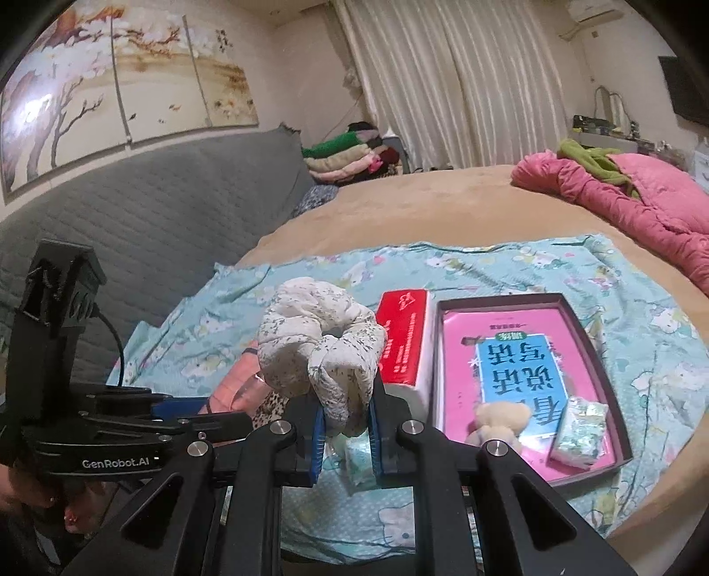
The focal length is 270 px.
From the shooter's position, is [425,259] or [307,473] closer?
[307,473]

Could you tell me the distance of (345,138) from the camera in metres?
1.774

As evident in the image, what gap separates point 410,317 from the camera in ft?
1.100

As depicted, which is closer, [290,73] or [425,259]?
[425,259]

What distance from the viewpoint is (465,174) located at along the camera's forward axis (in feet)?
4.493

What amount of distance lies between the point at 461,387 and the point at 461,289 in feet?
0.808

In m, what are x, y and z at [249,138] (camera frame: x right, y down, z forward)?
(-0.591, -0.972, 1.324)

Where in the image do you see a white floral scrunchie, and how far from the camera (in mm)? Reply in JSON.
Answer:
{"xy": [319, 346], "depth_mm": 110}

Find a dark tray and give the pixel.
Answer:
(595, 364)

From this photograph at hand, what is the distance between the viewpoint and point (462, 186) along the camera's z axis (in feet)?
3.771

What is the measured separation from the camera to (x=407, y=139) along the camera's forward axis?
2409 millimetres

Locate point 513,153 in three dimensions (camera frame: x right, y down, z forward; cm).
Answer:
(175.1, -159.4, 221.3)

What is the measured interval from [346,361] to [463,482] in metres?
0.058

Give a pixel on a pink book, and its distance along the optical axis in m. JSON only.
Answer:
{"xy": [510, 363], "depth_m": 0.316}

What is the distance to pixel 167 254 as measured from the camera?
29.22 inches

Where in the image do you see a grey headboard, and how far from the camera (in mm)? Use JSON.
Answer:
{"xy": [155, 222], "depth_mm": 706}

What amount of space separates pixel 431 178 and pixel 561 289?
124.6cm

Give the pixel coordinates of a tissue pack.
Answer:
(581, 430)

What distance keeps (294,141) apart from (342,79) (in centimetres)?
126.3

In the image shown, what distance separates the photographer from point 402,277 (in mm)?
600

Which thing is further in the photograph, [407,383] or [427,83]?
[427,83]

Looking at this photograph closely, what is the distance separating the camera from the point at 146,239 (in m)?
0.671
